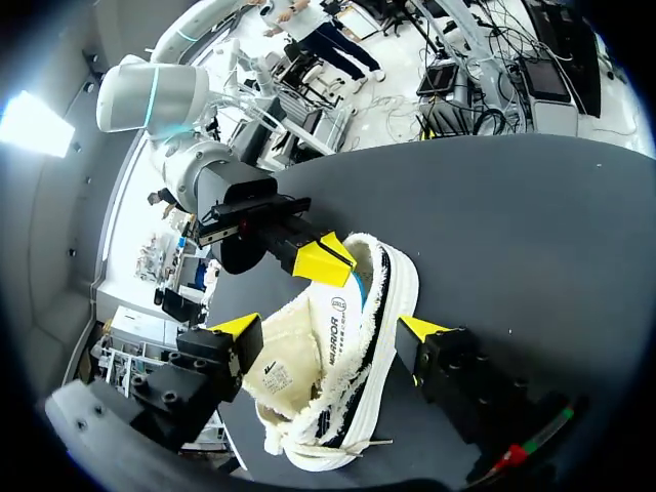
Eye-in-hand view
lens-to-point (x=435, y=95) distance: 28.6 in
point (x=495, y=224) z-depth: 5.4 in
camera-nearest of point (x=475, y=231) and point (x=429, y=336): point (x=429, y=336)
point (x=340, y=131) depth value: 67.8 in
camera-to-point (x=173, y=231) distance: 136.1 in
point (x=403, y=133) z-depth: 50.8 in
